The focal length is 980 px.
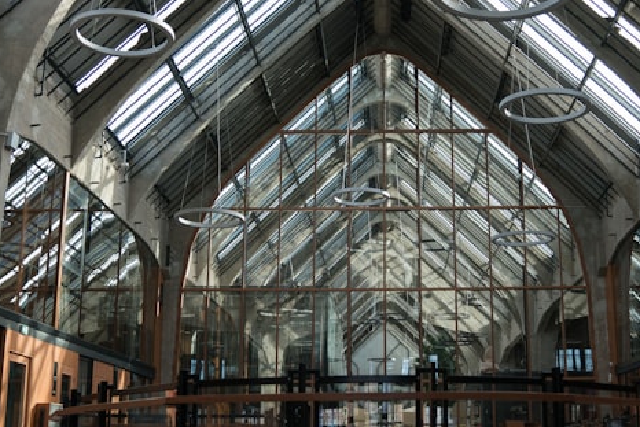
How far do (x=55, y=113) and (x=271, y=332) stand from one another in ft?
47.4

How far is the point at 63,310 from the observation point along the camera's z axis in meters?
30.2

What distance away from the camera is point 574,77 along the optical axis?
33.3 metres

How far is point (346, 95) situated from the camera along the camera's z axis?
4187 centimetres

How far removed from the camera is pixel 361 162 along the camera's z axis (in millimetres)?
41842

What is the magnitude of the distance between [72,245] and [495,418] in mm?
22793

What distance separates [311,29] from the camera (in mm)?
36541

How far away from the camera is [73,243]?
101 ft

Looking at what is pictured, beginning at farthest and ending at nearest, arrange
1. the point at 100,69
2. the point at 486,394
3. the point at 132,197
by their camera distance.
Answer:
the point at 132,197, the point at 100,69, the point at 486,394

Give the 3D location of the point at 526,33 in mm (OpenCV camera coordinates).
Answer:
(7045, -6130, 33041)

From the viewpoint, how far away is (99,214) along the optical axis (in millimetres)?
33274

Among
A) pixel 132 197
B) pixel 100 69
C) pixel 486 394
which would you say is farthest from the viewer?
pixel 132 197

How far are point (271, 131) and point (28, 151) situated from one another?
15.5m

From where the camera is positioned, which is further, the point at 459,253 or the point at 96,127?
the point at 459,253

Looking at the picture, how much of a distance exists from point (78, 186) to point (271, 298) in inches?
445

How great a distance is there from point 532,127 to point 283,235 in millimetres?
10867

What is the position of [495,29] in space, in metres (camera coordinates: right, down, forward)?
(6.26, -6.57, 34.73)

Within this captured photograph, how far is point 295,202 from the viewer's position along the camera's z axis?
40.5 metres

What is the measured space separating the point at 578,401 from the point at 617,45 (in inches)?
857

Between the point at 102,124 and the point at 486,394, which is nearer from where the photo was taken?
the point at 486,394

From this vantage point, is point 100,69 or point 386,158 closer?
point 100,69

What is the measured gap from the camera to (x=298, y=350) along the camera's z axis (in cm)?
3919

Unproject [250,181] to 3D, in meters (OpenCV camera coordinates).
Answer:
(-2.82, -1.31, 40.88)
